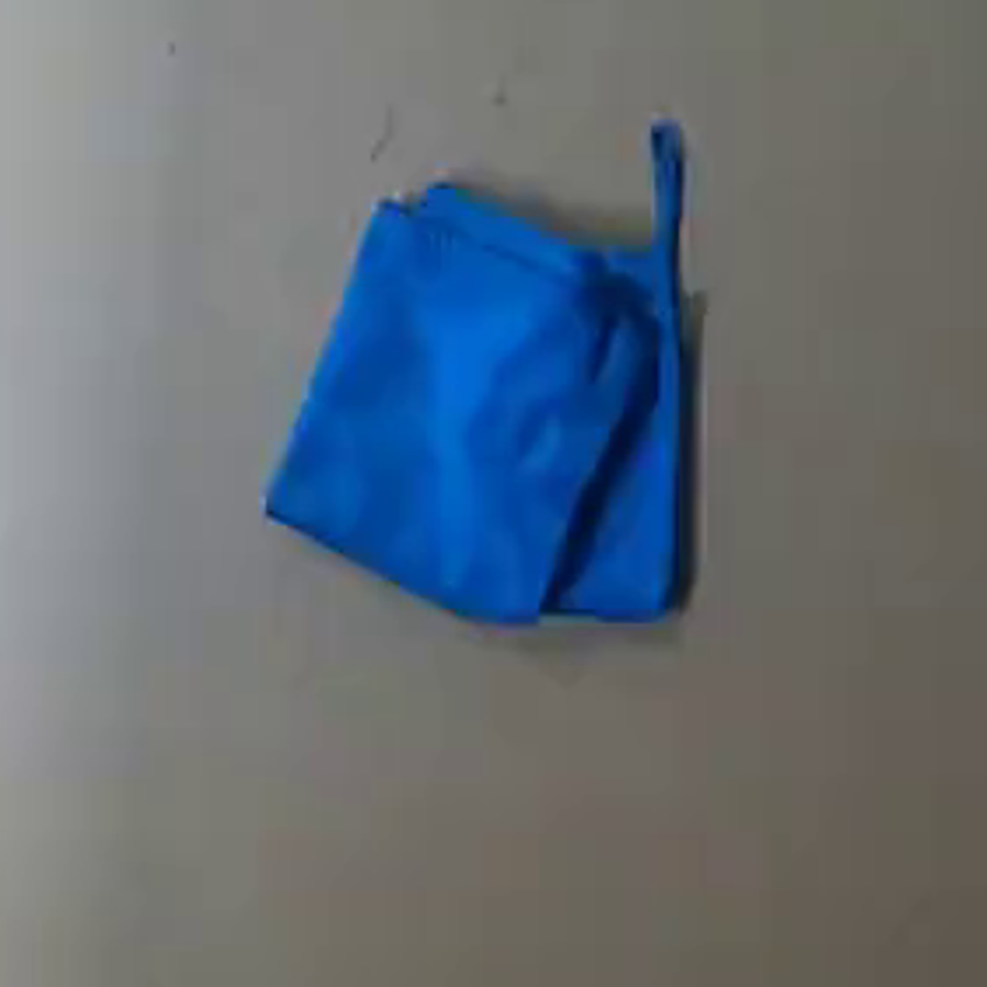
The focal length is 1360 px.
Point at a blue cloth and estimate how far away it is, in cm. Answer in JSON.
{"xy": [498, 418], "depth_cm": 51.7}
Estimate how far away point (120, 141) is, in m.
0.521
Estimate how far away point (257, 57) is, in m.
0.511
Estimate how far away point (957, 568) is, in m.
0.548
